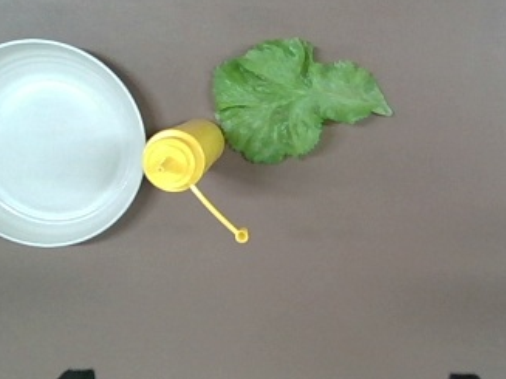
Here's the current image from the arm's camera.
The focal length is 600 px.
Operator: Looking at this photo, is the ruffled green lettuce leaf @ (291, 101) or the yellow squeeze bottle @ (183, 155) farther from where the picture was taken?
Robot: The ruffled green lettuce leaf sits farther back.
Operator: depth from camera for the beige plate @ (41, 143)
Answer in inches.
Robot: Approximately 23 in.
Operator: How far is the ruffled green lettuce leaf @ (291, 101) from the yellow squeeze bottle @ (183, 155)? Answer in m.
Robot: The distance is about 0.16 m.
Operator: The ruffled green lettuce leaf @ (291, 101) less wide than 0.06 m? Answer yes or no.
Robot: No
